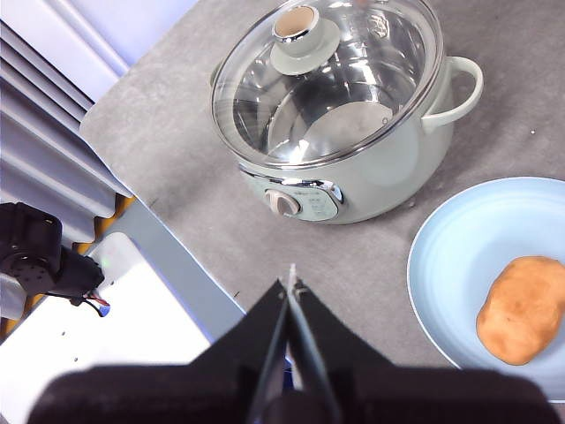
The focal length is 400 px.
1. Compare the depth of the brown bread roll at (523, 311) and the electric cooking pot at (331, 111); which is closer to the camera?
Of the brown bread roll at (523, 311) and the electric cooking pot at (331, 111), the camera is closer to the brown bread roll.
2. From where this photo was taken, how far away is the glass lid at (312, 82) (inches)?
The glass lid at (312, 82) is at a depth of 20.2 in.
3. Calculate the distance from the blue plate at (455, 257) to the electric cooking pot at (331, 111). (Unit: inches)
Between the blue plate at (455, 257) and the electric cooking pot at (331, 111), the distance is 10.0 in.
